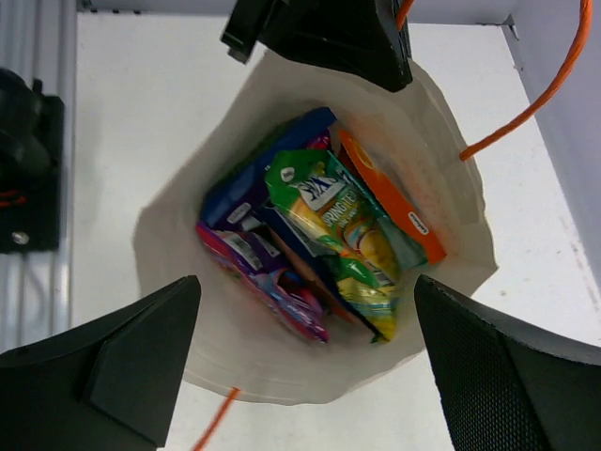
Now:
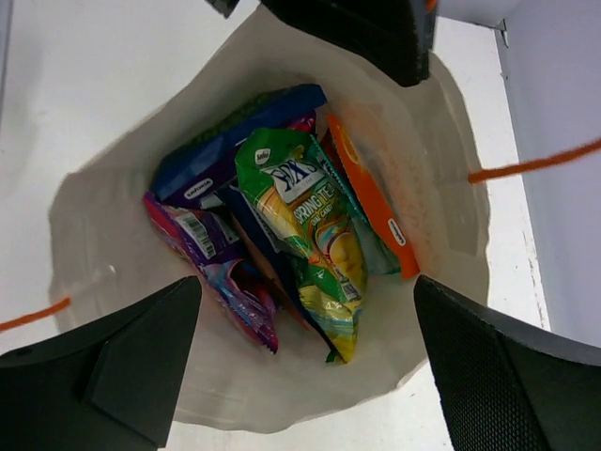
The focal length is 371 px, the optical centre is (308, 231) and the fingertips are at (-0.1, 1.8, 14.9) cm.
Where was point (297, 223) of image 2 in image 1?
[326, 226]
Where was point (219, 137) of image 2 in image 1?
[250, 166]
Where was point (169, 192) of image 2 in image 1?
[215, 218]
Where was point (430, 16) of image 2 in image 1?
[402, 33]
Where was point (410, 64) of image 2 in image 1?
[394, 73]
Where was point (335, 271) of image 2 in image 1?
[367, 262]
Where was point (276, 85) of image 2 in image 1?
[292, 115]
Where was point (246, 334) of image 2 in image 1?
[298, 331]
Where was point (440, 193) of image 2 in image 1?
[445, 177]
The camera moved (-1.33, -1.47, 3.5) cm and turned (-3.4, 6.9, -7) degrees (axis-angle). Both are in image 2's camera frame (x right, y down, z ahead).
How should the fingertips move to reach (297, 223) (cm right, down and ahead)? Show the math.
In image 1: (326, 226)
Lens distortion: small
Without the rotation = (326, 226) rotated by (3.4, -6.9, 7) degrees = (283, 203)
Parallax in y = 203 - 223 = -20 px
Pixels from centre = 203 - 231 = -28 px
Depth = (focal length * move down - pixels from centre * move ahead) / parallax = (371 * (-1.47) - (-28) * 3.5) / (-20) = (-545.37 - (-98)) / (-20) = -447.37 / (-20) = 22.4 cm
Right of the camera = (x - centre x) * depth / focal length = (297 - 308) * 22.4 / 371 = -0.7 cm
Down from the camera = (y - centre y) * depth / focal length = (223 - 231) * 22.4 / 371 = -0.5 cm
Offset = (right, down, depth) - fingertips = (-0.7, -0.5, 22.4) - (-0.1, 1.8, 14.9) = (-0.6, -2.3, 7.5) cm
Would closing now pinch that exact spot? no
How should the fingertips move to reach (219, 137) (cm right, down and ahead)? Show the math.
In image 1: (250, 166)
Lens distortion: small
Without the rotation = (250, 166) rotated by (3.4, -6.9, 7) degrees = (212, 131)
Parallax in x = 212 - 219 = -7 px, too small to triangulate
Depth by eye ≈ 25.9 cm
Right of the camera = (x - centre x) * depth / focal length = (219 - 308) * 25.9 / 371 = -6.2 cm
Down from the camera = (y - centre y) * depth / focal length = (137 - 231) * 25.9 / 371 = -6.6 cm
Offset = (right, down, depth) - fingertips = (-6.2, -6.6, 25.9) - (-0.1, 1.8, 14.9) = (-6.1, -8.4, 11.0) cm
Would closing now pinch that exact spot? no
